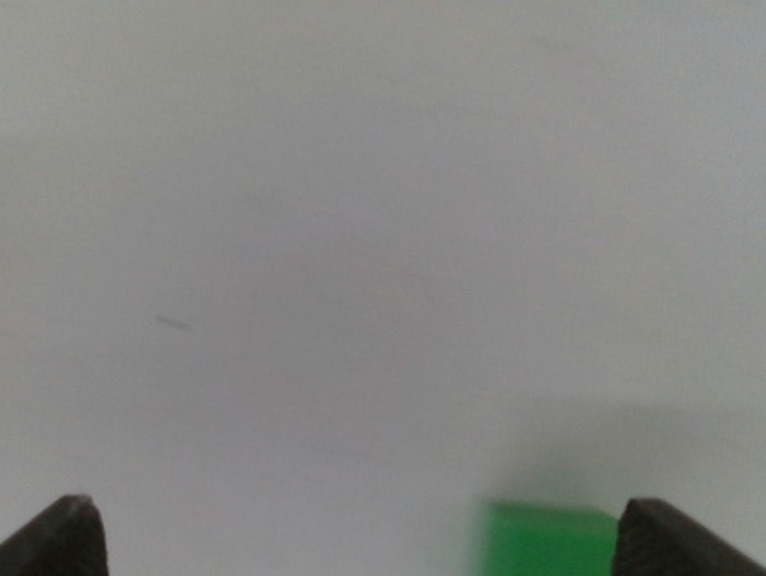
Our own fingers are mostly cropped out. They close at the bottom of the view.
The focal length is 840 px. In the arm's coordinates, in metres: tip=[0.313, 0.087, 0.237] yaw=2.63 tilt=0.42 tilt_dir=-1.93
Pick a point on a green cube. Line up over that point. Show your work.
Green cube: pixel (548, 545)
Spot straight below the gripper: (365, 443)
Offset right in the image ≈ 0.063 m
Offset up in the image ≈ -0.031 m
Image right, in the arm's axes = (cos(yaw), sin(yaw)) = (cos(2.63), sin(2.63)) = (-0.872, 0.490)
Image up, in the arm's axes = (-sin(yaw), cos(yaw)) = (-0.490, -0.872)
Move = offset right · image right + offset up · image up = 0.063 · (-0.872, 0.490) + (-0.031) · (-0.490, -0.872) = (-0.040, 0.058) m
New position = tip + move = (0.313, 0.087) + (-0.040, 0.058) = (0.273, 0.145) m
Distance to move = √((-0.040)² + 0.058²) = 0.070 m
Lined up already (within 0.02 m)? 0.070 ≥ 0.02, so no
